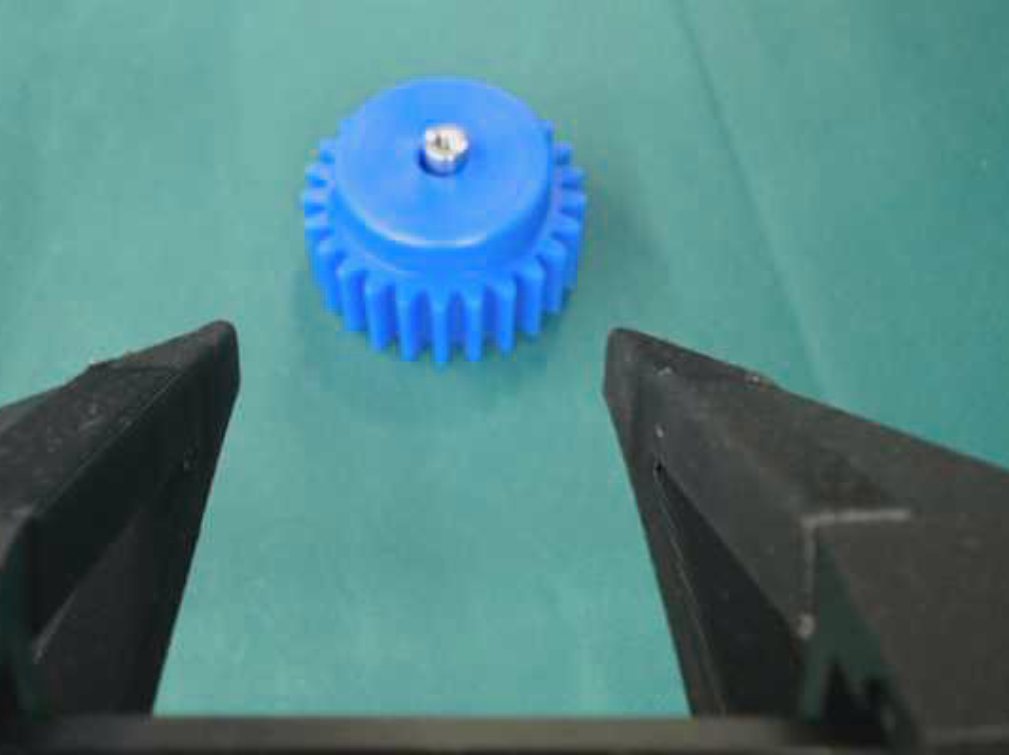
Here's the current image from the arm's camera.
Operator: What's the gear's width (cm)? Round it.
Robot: 8
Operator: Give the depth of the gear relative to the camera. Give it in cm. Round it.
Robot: 32
